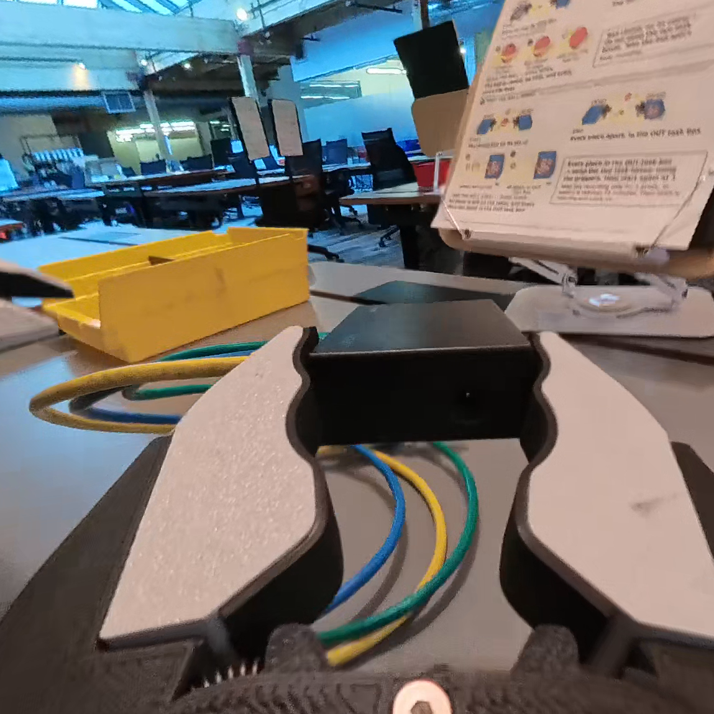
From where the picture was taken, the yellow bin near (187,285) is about 62.9 centimetres away.
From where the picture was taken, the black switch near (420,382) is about 11.6 centimetres away.
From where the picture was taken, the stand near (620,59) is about 42.7 centimetres away.
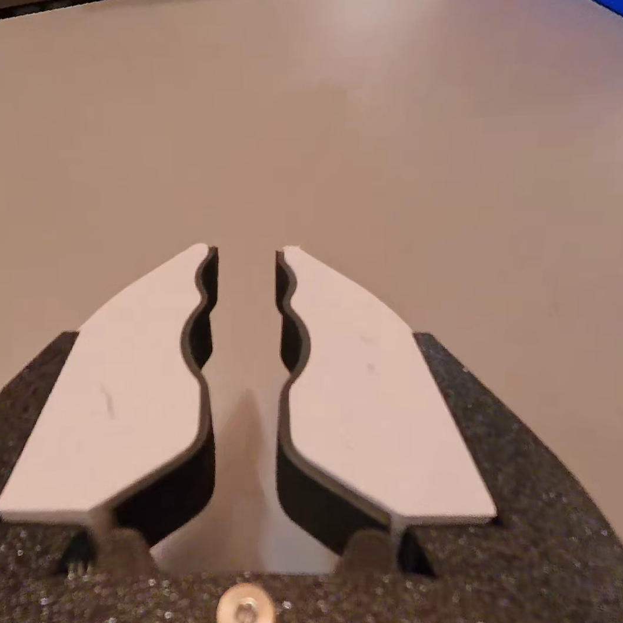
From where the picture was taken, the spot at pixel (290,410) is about 7.8 centimetres away.
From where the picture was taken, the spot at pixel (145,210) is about 23.8 centimetres away.
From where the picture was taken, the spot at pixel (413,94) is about 32.8 centimetres away.
